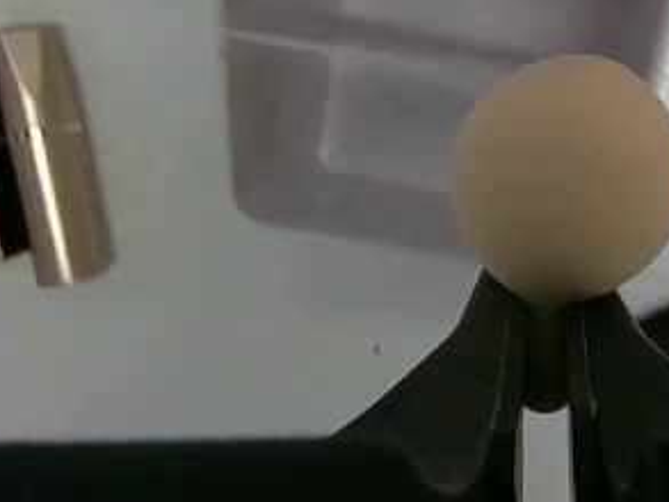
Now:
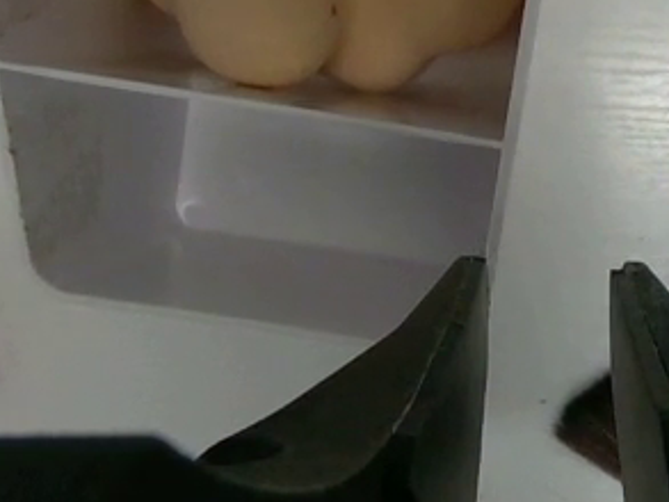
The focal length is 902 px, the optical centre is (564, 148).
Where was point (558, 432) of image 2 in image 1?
hidden
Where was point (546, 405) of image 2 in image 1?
hidden
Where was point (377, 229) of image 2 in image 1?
hidden
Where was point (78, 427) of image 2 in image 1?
[184, 309]
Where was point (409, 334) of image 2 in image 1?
on the gripper
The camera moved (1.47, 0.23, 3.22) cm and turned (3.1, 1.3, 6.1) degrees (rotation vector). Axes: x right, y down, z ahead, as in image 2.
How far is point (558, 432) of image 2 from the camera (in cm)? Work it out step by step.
In image 1: hidden, so can't triangulate
Depth: about 25.6 cm
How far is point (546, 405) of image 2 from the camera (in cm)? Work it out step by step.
In image 1: hidden, so can't triangulate
Depth: about 25.6 cm
